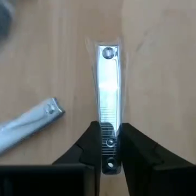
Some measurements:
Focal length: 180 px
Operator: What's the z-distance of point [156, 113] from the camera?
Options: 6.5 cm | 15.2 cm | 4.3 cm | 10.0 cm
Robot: 15.2 cm
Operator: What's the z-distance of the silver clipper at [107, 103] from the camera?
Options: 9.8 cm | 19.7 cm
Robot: 9.8 cm
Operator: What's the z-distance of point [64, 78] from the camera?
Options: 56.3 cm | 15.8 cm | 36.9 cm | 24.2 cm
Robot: 15.8 cm
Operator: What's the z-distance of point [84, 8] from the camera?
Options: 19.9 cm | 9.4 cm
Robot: 19.9 cm
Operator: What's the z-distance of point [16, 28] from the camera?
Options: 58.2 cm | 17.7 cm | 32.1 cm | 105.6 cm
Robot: 17.7 cm
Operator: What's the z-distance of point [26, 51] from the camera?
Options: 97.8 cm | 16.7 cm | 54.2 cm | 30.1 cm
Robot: 16.7 cm
